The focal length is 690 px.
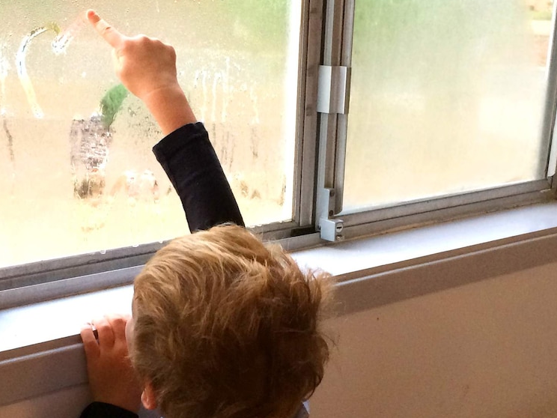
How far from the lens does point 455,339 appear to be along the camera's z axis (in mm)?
1332

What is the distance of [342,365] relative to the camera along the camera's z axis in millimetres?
1158

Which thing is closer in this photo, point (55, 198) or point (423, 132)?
point (55, 198)

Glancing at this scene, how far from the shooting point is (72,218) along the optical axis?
1.03m

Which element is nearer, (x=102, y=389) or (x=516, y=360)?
(x=102, y=389)

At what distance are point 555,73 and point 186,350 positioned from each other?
50.3 inches

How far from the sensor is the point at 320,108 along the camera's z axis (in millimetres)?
1234

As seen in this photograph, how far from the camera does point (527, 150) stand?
1641 mm

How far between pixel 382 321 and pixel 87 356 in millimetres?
538

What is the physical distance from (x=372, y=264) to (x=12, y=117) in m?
0.61

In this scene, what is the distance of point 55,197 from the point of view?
39.7 inches

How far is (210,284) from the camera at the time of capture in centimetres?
71

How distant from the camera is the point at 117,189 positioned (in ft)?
3.51

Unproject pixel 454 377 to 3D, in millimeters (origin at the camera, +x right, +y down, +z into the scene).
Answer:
(349, 335, 1359)

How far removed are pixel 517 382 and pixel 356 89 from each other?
74 cm

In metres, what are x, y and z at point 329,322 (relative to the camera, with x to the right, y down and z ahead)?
(0.08, 0.18, 1.10)

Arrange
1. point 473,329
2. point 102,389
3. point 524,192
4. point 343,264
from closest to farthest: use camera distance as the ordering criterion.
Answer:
point 102,389, point 343,264, point 473,329, point 524,192

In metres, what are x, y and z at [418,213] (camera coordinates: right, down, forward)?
(0.29, 0.01, 1.42)

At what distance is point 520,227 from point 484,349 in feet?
0.87

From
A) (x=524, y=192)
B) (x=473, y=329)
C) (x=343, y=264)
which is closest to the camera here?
(x=343, y=264)

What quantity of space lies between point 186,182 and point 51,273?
246mm

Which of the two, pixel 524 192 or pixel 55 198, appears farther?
pixel 524 192

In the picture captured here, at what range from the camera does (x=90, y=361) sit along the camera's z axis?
0.86m
